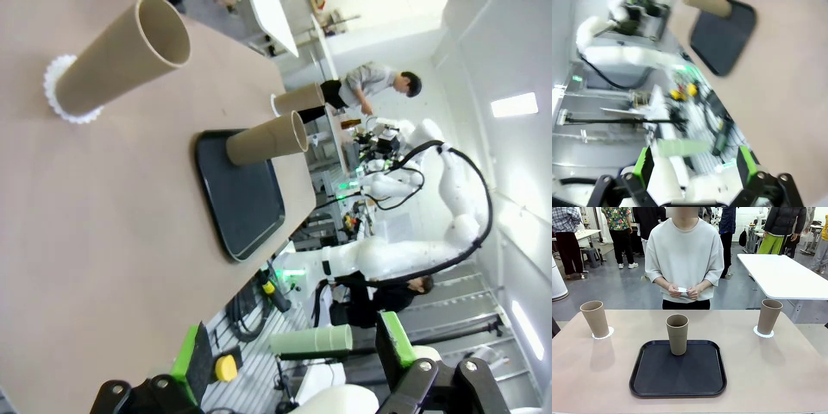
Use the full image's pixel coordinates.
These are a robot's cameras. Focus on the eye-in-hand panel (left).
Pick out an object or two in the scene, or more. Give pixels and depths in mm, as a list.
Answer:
- counter (104, 225): 341 mm

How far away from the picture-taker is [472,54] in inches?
114.82

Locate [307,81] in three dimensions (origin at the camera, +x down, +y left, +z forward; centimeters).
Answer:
(-179.5, -43.7, 406.6)

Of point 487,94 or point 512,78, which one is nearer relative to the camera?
point 512,78

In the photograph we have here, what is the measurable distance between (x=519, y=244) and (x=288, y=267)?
3.208m

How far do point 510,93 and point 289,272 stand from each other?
3.005 meters

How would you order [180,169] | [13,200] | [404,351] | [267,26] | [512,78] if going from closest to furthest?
1. [404,351]
2. [13,200]
3. [180,169]
4. [267,26]
5. [512,78]

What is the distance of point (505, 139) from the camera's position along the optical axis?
279.5 centimetres

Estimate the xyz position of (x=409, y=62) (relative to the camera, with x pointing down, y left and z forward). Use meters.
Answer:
(-2.339, -2.090, 4.203)

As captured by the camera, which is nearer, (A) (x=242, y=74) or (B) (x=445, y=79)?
(A) (x=242, y=74)

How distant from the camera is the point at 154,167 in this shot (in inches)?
17.51

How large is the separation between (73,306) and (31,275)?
6.0 cm

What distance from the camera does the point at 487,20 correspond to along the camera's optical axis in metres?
2.256

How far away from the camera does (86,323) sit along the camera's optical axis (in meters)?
0.284

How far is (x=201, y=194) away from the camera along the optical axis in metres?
0.545

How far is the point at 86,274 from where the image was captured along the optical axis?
301 mm

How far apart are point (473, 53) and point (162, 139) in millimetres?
3935

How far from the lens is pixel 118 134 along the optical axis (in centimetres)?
38.4
